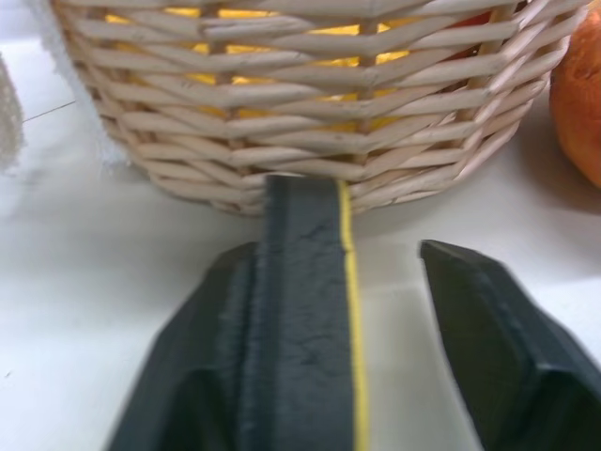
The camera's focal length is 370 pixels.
[INFO] distance camera to the small black block at (306, 309): 69 millimeters
[INFO] which farther pixel (234, 85) vs pixel (108, 312): pixel (108, 312)
[INFO] spatial distance pixel (234, 85) to the small black block at (306, 309): 56 millimeters
[INFO] measured distance pixel (516, 198) to pixel (404, 102): 80 millimeters
